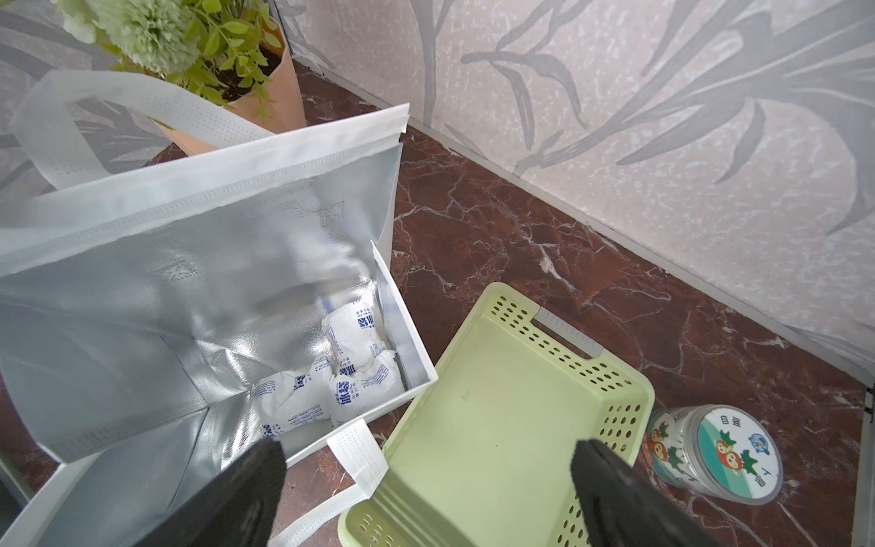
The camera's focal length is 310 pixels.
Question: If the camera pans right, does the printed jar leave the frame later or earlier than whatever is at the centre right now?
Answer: later

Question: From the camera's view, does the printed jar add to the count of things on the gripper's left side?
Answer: no

